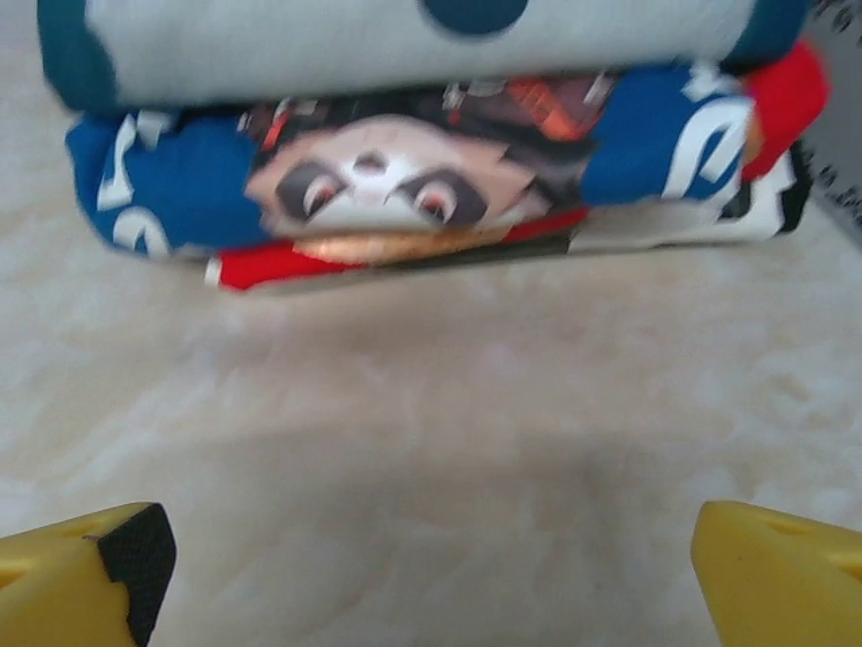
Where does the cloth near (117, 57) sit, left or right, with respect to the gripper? Left, as far as I can tell.
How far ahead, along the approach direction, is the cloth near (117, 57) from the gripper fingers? About 9.1 centimeters along the axis.
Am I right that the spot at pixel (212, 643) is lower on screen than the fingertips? Yes.
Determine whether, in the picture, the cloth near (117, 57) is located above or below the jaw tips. The cloth near (117, 57) appears above the jaw tips in the picture.
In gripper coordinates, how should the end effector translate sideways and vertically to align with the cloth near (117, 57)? The gripper should go 8.5 centimeters left and 7.7 centimeters up.
